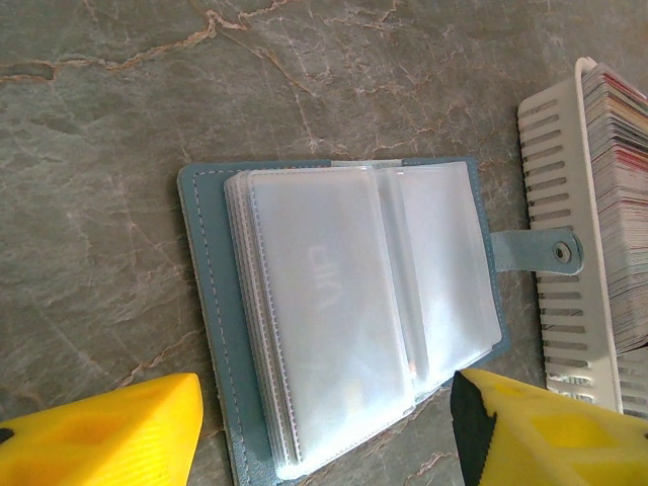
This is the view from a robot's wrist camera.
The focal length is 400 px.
1. what depth is the white slotted tray at pixel (x=583, y=370) at
In mm, please. Format: JSON
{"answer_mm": 221}
2. L/R offset to the white slotted tray at pixel (x=583, y=370) from the tips? In mm, please. Format: JSON Use signs: + is right.
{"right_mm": 146}
